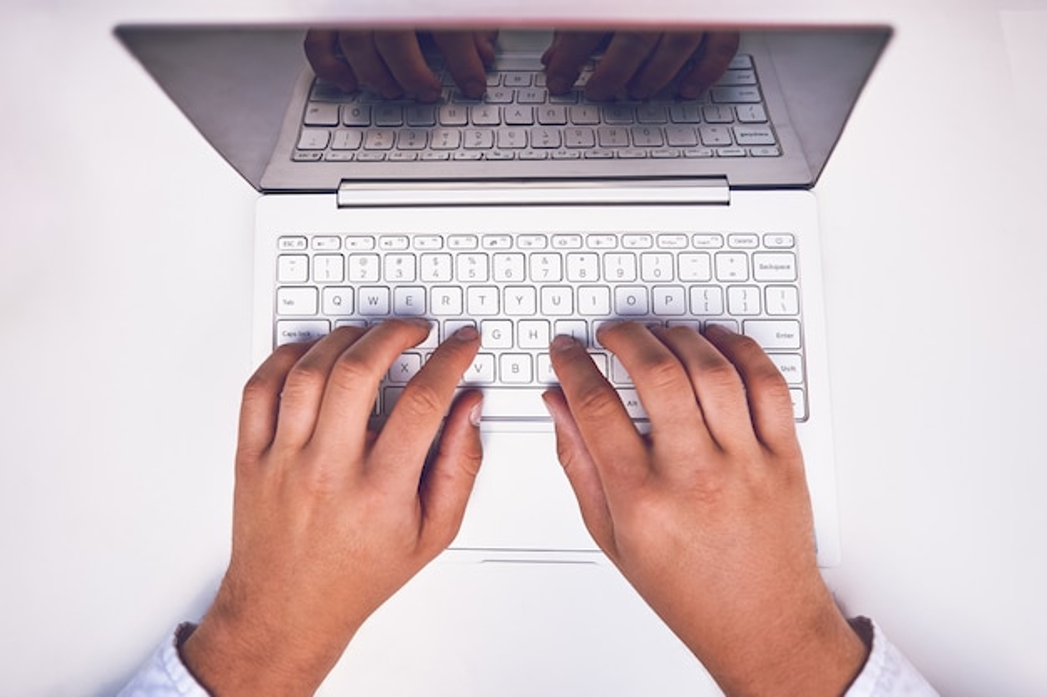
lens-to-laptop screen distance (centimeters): 34.7
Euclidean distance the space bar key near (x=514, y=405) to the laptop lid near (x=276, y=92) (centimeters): 18.1
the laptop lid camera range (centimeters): 33.2
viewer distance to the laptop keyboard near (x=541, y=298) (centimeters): 37.0
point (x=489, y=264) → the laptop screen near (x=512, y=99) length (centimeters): 8.0
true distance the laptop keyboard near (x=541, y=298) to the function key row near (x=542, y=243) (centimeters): 2.8
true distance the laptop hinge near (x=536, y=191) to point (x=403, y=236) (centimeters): 7.1
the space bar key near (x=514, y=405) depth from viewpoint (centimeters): 36.4
